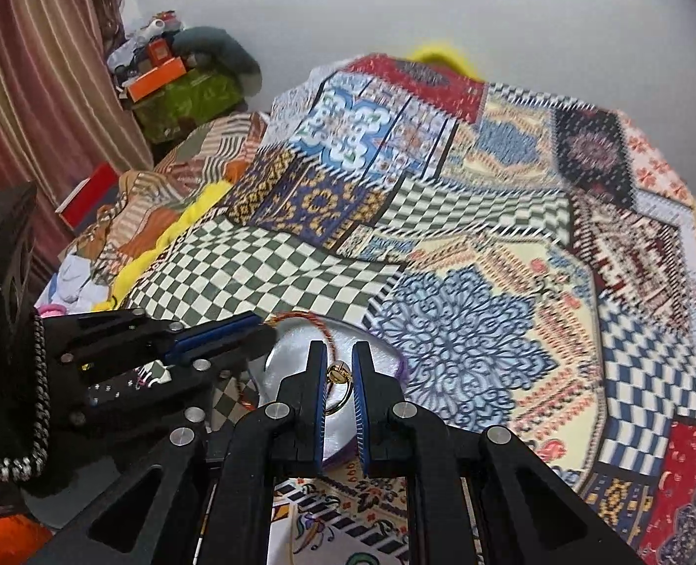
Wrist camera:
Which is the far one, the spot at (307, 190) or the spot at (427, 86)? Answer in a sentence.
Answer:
I think the spot at (427, 86).
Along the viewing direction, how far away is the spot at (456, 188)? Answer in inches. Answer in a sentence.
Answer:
That's 13.8 in.
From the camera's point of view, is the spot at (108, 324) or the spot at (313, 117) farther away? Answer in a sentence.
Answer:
It would be the spot at (313, 117).
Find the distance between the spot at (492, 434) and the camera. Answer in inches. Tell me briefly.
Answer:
2.6 in or so.
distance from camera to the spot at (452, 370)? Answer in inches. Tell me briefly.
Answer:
Around 7.0 in.
